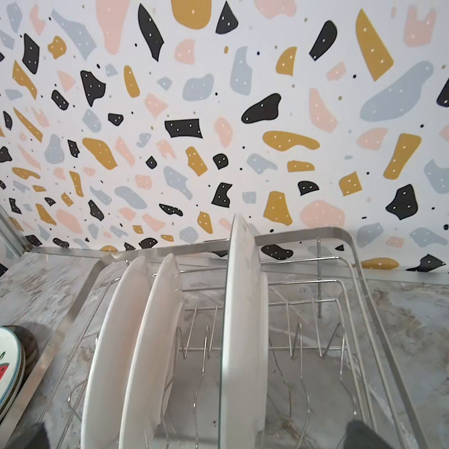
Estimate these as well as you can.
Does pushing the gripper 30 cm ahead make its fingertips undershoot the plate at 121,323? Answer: no
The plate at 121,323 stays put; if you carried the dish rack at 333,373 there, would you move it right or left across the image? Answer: left
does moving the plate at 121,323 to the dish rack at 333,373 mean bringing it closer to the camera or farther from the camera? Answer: farther
